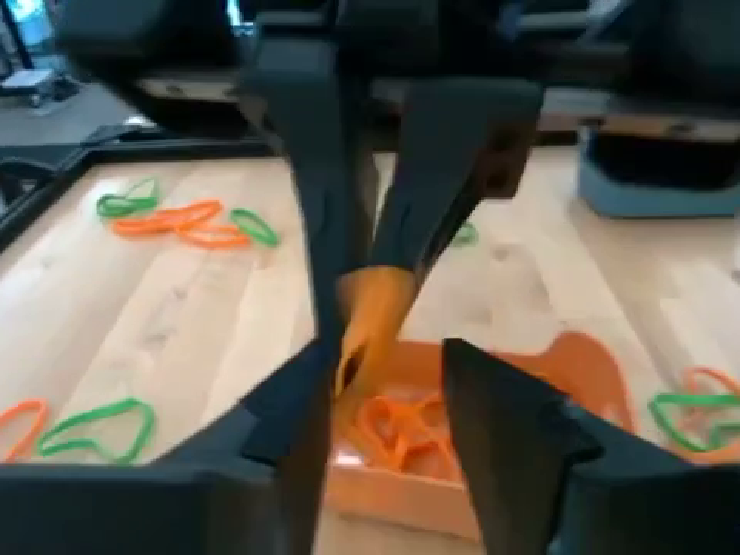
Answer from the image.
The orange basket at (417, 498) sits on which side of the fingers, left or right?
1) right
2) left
1) right

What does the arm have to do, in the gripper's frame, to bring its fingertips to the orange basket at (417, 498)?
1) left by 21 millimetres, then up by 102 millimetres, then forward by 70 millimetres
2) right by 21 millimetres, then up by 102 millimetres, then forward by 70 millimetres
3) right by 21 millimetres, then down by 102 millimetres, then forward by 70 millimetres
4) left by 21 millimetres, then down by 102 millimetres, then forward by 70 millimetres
3) right by 21 millimetres, then down by 102 millimetres, then forward by 70 millimetres

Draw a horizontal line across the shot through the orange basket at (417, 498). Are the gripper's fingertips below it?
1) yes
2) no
2) no

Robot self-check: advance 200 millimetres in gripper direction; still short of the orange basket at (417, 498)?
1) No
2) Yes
1) No

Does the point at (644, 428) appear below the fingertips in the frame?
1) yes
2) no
1) yes

